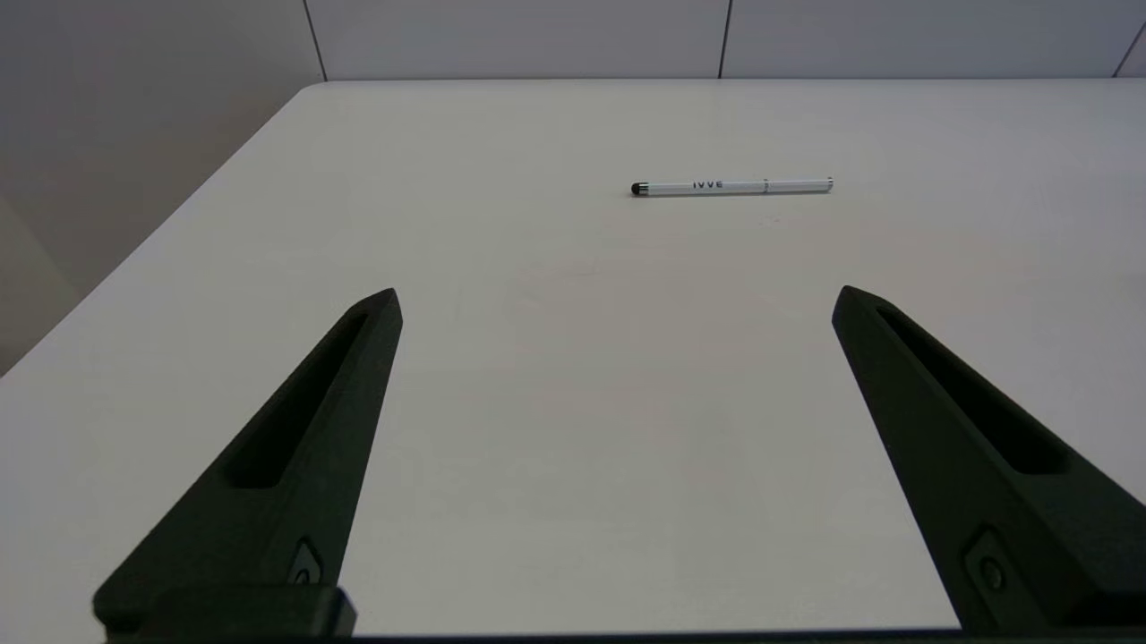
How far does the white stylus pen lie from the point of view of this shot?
406mm
